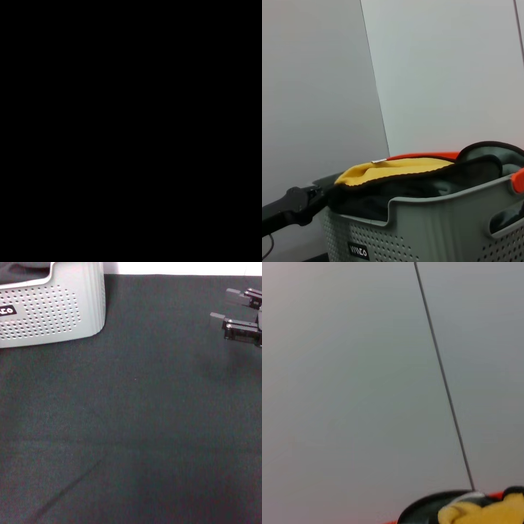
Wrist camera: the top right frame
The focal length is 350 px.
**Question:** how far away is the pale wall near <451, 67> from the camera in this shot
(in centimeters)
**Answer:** About 66.6 cm.

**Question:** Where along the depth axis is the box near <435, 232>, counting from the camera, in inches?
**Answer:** About 15.2 in.

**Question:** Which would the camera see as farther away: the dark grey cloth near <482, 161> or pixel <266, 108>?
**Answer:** Pixel <266, 108>.

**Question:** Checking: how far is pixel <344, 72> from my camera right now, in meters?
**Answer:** About 0.837 m.

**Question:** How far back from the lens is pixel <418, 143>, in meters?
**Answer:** About 0.784 m.

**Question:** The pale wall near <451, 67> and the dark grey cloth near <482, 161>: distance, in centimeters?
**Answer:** About 24.1 cm.

